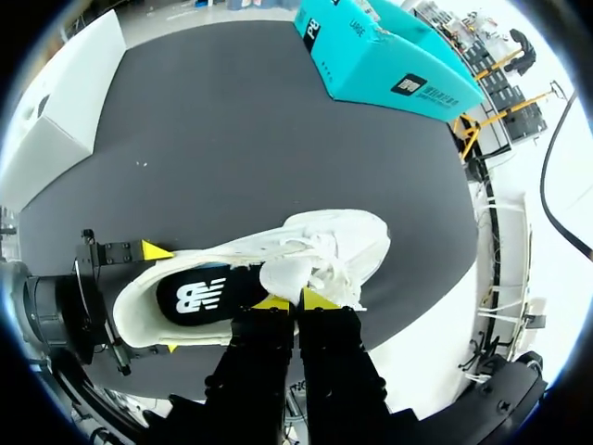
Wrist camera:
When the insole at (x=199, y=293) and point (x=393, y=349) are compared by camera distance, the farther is point (x=393, y=349).
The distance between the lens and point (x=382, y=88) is 25.1 centimeters.
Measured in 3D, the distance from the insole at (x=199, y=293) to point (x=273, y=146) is 19.6 centimeters.
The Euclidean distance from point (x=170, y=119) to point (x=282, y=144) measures 17.0 centimeters.
